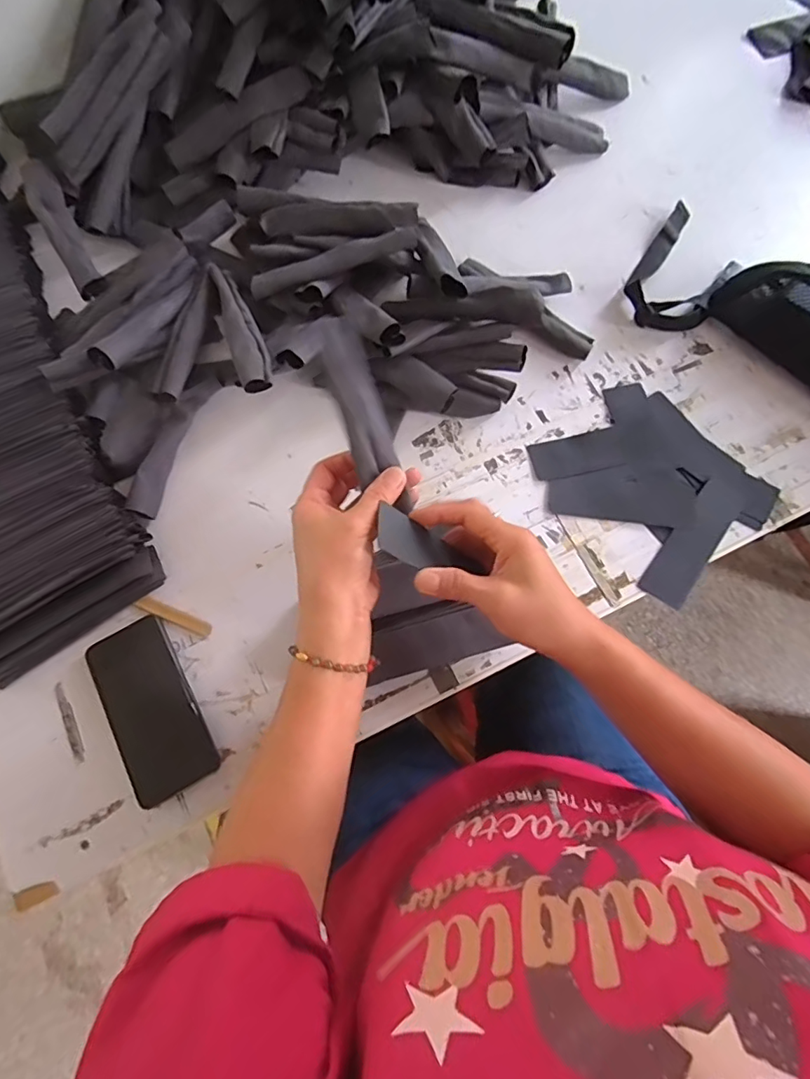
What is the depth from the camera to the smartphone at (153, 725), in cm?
49.6
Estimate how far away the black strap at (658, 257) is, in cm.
61.2
